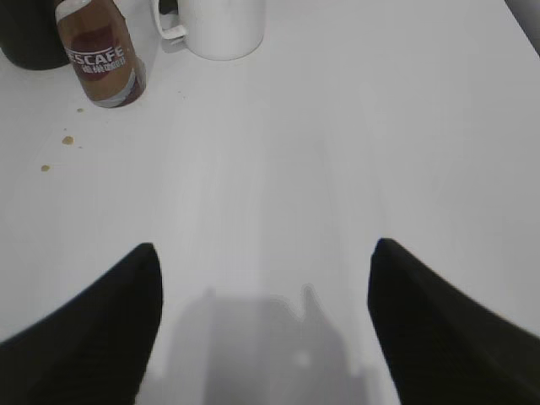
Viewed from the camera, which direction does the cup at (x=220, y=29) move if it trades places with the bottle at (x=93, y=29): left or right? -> left
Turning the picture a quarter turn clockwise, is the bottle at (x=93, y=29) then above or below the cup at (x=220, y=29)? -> above
